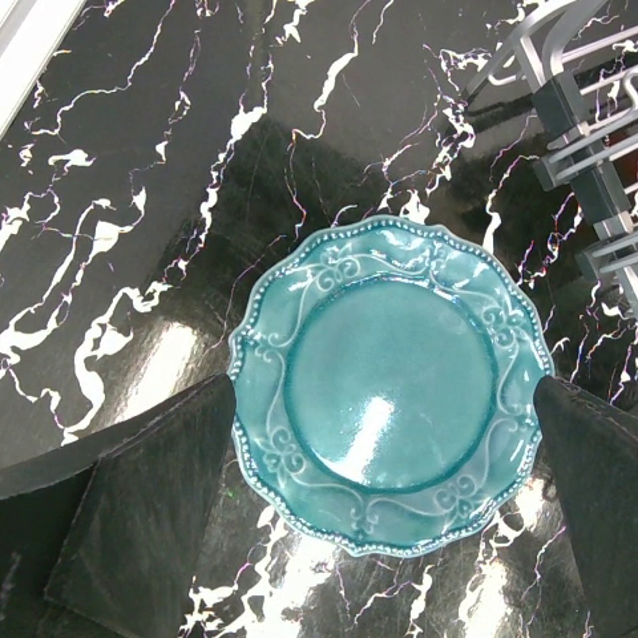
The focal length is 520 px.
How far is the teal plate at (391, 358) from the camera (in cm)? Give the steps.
Real size ~ 20.2 cm
Edge pixels: (356, 554), (414, 224)
Apparent size = sqrt((414 - 356)**2 + (554 - 224)**2) = 335 px
Distance = focal length * real size / apparent size = 520 * 20.2 / 335 = 31.4 cm
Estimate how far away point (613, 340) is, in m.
0.38
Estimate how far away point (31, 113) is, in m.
0.30
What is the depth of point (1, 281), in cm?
28.8
